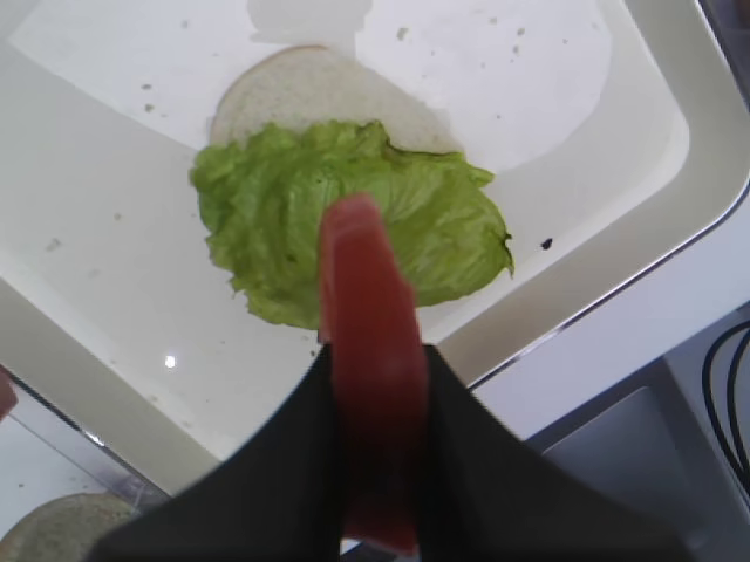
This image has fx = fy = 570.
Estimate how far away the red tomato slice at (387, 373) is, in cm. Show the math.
True size: about 1.6 cm
Edges: (331, 380), (427, 369)
Apparent size = sqrt((427 - 331)^2 + (380 - 369)^2) = 97 px
Distance from the camera = focal length * true size / apparent size = 570 * 1.6 / 97 = 9.4 cm
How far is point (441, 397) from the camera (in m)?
0.092
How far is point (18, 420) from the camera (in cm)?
23.7
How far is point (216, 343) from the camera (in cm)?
22.9
